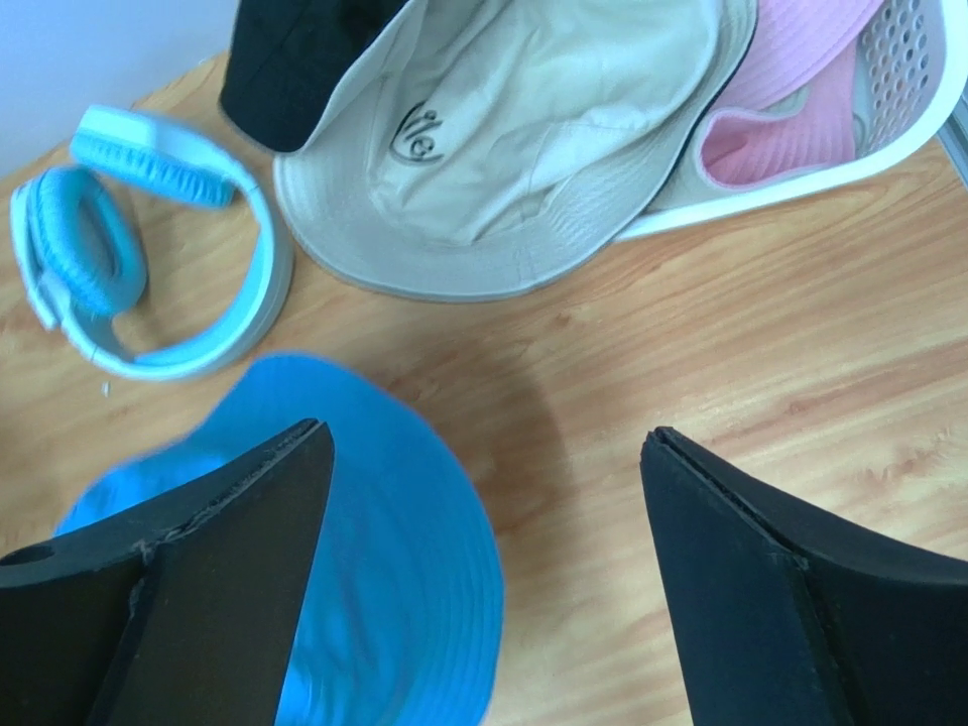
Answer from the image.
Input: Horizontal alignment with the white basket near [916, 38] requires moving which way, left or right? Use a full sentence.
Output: In the photo, the white basket is found to the right of the gripper.
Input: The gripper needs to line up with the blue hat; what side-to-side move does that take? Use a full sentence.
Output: The side offset from the fingertips to the blue hat works out to 4.1 cm to the left.
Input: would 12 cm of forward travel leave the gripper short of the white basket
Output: yes
